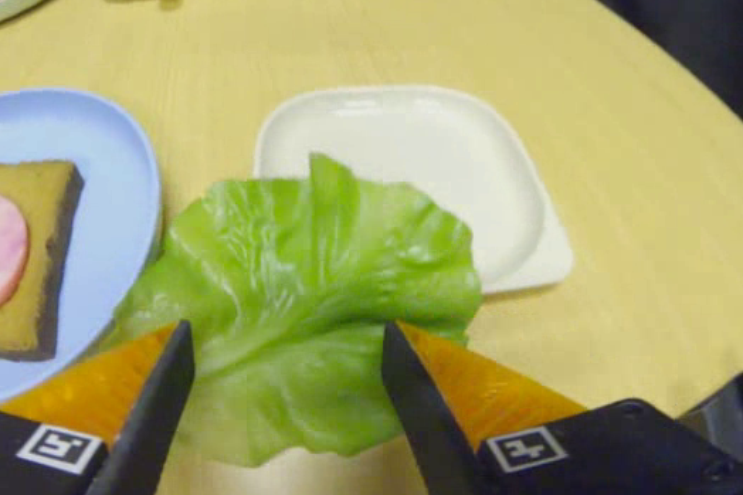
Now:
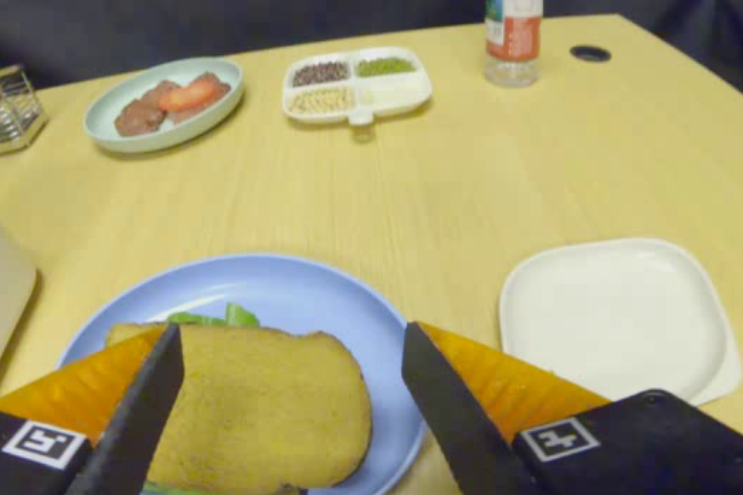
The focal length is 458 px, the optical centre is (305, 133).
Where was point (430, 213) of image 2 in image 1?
[211, 62]
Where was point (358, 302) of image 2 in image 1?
[109, 127]
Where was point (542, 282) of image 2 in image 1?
[313, 118]
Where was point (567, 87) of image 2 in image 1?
out of view
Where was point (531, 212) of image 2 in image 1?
[318, 62]
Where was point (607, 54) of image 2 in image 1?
out of view
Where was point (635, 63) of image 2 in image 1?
out of view
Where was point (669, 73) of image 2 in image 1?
out of view
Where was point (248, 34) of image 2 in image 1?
out of view
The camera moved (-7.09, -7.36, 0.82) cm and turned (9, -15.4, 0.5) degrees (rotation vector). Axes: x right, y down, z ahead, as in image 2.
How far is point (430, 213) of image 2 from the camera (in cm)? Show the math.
In image 1: (211, 62)
Lens distortion: too large to triangulate
Estimated depth ~ 32.2 cm
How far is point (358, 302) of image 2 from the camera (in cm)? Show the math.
In image 1: (109, 127)
Lens distortion: too large to triangulate
Estimated depth ~ 23.7 cm
